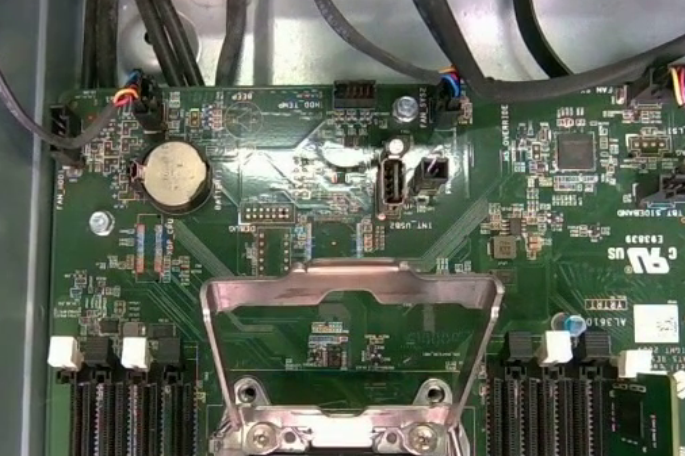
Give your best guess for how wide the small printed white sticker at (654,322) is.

0.013 m

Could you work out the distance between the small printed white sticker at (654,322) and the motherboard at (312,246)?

0.105 m

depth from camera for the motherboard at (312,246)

0.165 m

